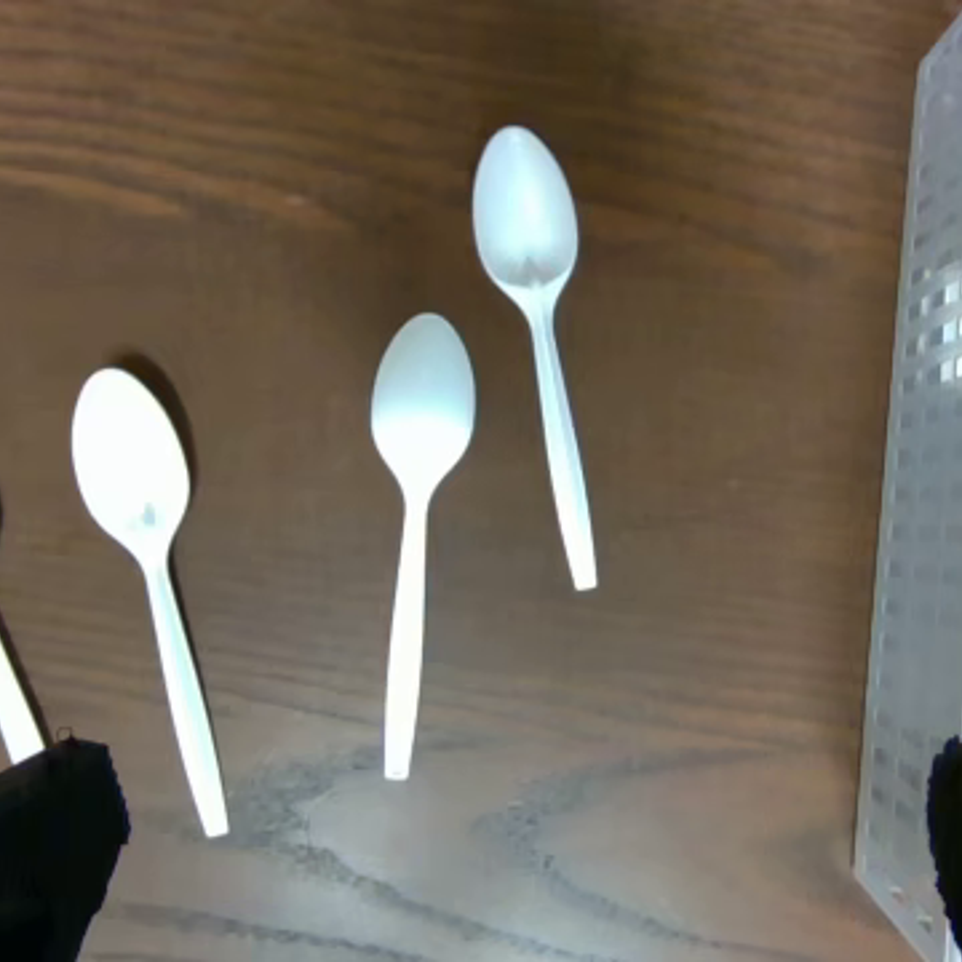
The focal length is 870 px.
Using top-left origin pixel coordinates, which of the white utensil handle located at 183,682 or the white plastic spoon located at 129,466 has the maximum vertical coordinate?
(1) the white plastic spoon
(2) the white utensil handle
2
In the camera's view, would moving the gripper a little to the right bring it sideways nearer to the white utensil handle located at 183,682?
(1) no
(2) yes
1
